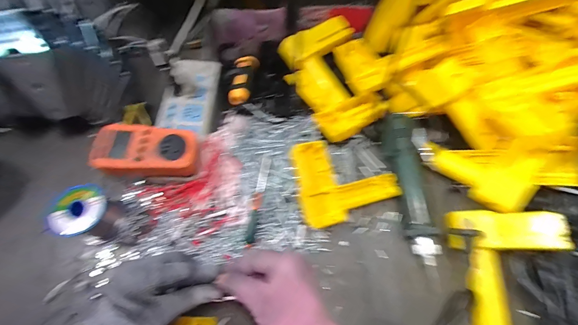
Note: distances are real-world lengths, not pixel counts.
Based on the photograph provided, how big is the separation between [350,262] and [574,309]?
251 millimetres

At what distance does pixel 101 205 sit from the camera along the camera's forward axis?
359mm

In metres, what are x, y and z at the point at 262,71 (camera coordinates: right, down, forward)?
(-0.047, -0.161, 0.486)

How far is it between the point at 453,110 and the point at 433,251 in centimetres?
20.5

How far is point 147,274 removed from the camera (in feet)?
0.871

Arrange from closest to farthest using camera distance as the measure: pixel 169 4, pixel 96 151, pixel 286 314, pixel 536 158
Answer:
pixel 286 314 < pixel 536 158 < pixel 96 151 < pixel 169 4

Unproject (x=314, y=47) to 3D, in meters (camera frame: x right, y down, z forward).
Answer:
(0.045, -0.200, 0.477)

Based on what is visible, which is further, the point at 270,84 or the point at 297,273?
the point at 270,84

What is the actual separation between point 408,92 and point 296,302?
341 millimetres

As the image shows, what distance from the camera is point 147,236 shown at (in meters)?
0.396

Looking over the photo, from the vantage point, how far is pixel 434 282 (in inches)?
14.23

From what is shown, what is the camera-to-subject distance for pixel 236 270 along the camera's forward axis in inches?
11.52

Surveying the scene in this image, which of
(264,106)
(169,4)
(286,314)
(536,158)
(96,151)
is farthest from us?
(169,4)

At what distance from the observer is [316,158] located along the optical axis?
0.401 metres

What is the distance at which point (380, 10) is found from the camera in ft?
1.507

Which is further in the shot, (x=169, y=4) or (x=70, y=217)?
(x=169, y=4)

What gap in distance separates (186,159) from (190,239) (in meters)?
0.115

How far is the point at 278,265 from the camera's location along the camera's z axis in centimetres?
27.9

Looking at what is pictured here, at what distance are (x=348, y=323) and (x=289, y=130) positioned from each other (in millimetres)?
284

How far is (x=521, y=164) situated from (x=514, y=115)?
0.063 m

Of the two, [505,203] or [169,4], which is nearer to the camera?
[505,203]

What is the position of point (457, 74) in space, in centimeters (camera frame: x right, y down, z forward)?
(22.3, -11.7, 36.2)

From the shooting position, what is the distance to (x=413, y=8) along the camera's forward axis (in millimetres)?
434
